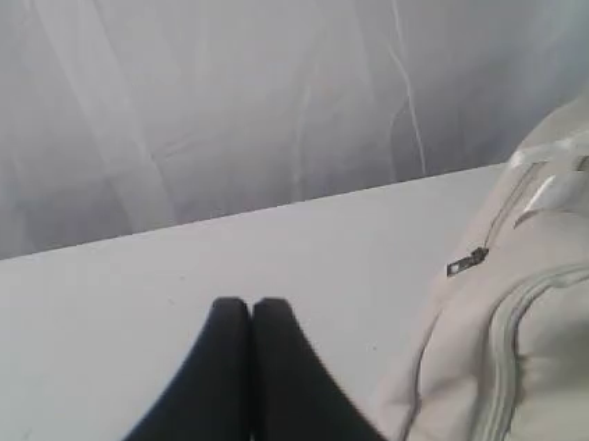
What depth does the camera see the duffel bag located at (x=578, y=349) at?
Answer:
30.3 centimeters.
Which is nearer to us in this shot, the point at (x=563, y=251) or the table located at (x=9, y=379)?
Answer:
The point at (x=563, y=251).
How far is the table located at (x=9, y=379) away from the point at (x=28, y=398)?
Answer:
4.1 centimeters.
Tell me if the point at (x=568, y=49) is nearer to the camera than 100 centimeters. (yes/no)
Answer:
Yes.
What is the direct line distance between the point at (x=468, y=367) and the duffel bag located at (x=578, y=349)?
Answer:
5.5 centimeters.
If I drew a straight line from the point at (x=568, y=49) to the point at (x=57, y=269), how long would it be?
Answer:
61.5 centimeters.
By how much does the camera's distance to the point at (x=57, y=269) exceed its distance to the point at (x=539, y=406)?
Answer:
41.6 centimeters.
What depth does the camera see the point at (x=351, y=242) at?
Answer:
67.2 centimeters.
